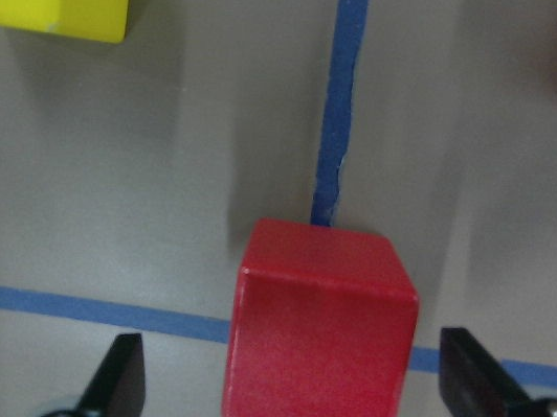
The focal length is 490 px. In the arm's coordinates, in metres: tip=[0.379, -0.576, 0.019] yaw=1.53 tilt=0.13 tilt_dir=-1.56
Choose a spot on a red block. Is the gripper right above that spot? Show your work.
Red block: at (326, 302)
Spot straight below the gripper: (288, 341)
Error right in the image ~ 0.012 m
Error up in the image ~ 0.025 m
Image right, in the arm's axes = (cos(yaw), sin(yaw)) = (cos(1.53), sin(1.53)) = (0.041, 0.999)
Image up, in the arm's axes = (-sin(yaw), cos(yaw)) = (-0.999, 0.041)
Move = error right * image right + error up * image up = 0.012 * (0.041, 0.999) + 0.025 * (-0.999, 0.041) = (-0.024, 0.013) m
Target = tip + move = (0.379, -0.576) + (-0.024, 0.013) = (0.355, -0.563) m
Length of the move = sqrt((-0.024)**2 + 0.013**2) = 0.027 m
Lined up (within 0.02 m)? 0.027 >= 0.02, so no
